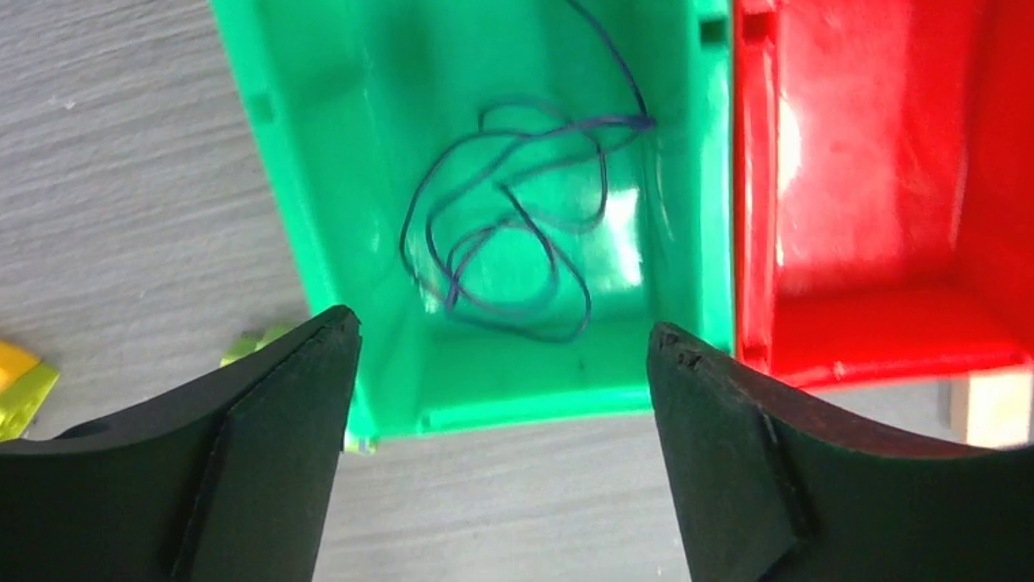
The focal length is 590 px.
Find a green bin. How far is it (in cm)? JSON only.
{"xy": [391, 23], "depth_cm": 20.8}
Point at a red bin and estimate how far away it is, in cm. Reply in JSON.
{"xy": [912, 40], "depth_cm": 20.4}
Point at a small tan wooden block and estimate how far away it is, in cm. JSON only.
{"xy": [992, 394], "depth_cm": 24.8}
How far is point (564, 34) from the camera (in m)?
0.207
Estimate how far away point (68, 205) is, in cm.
24.4
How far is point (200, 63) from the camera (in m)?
0.218
